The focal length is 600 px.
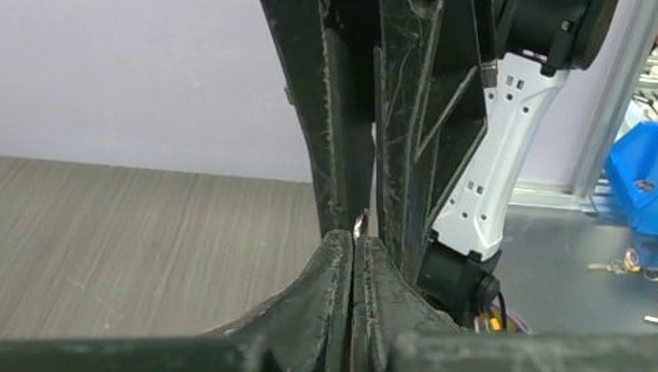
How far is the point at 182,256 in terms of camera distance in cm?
76.6

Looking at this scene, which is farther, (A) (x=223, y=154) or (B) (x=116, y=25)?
(A) (x=223, y=154)

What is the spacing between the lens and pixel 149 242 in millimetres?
780

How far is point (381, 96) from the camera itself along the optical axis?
0.525ft

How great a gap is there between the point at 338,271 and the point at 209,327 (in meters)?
0.597

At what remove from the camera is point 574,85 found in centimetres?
82.6

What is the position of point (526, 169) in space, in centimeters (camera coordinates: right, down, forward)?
(31.1, -2.6, 91.5)

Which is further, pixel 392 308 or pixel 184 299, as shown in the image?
pixel 184 299

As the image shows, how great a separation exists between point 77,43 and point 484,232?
0.611m

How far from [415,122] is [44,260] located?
0.702 m

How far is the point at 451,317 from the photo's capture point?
0.612 meters

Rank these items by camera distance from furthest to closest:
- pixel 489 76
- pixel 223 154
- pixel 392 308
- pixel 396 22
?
pixel 223 154 > pixel 489 76 > pixel 396 22 > pixel 392 308

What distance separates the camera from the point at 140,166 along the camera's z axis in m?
0.935

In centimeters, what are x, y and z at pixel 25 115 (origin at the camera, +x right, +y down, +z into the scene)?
(-45.0, -10.4, 89.9)

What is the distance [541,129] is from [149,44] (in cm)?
57.9

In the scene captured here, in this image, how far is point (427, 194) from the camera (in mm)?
170

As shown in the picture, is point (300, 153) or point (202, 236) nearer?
point (202, 236)

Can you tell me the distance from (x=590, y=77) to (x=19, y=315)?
0.783 meters

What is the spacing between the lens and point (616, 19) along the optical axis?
0.759 metres

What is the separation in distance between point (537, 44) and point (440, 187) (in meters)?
0.360

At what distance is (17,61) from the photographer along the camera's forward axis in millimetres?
851

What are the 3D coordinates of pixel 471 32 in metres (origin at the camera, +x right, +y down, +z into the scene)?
(0.044, -0.047, 0.179)

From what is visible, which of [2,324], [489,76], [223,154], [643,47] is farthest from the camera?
[223,154]
